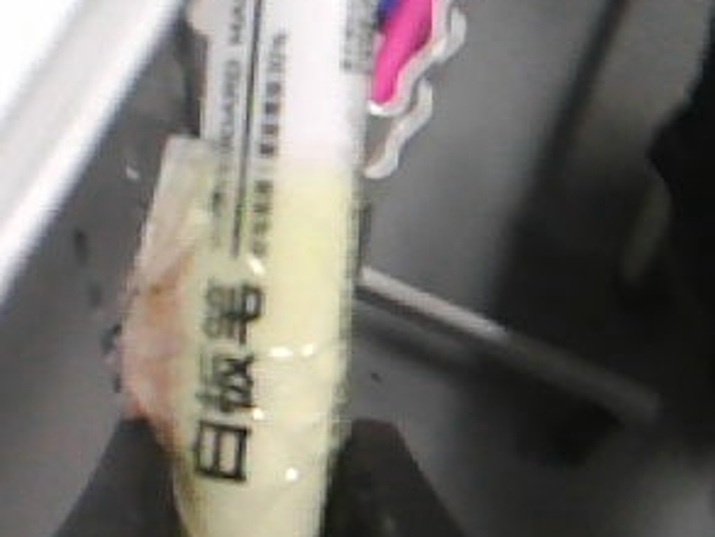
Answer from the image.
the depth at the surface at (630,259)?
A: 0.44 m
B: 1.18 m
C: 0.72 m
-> B
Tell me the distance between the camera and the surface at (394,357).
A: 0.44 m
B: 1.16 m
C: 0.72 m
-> B
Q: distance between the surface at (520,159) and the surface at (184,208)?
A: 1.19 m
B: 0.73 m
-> A
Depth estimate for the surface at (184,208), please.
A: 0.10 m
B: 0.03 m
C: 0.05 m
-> A
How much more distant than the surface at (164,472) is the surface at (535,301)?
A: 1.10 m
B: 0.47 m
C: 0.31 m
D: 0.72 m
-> A
